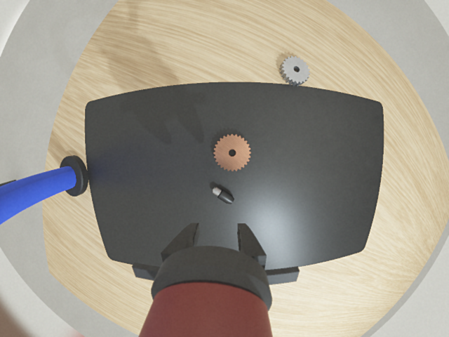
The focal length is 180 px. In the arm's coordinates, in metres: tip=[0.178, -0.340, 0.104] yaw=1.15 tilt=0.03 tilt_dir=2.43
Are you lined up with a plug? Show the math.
Plug: at (223, 195)
Going straight down, the gripper lands at: (221, 195)
Gap right in the picture ≈ 0.004 m
Gap up in the picture ≈ 0.001 m
Picture right, in the arm's axes = (cos(yaw), sin(yaw)) = (cos(1.15), sin(1.15)) = (0.408, 0.913)
Picture up, in the arm's axes = (-sin(yaw), cos(yaw)) = (-0.913, 0.408)
Move = gap right × picture right + gap up × picture up = 0.004 × (0.408, 0.913) + 0.001 × (-0.913, 0.408) = (0.001, 0.004) m
Goal = tip + move = (0.178, -0.340) + (0.001, 0.004) = (0.179, -0.336) m
Distance to move = √(0.001² + 0.004²) = 0.004 m
Lined up (within 0.02 m)? 0.004 < 0.02, so yes
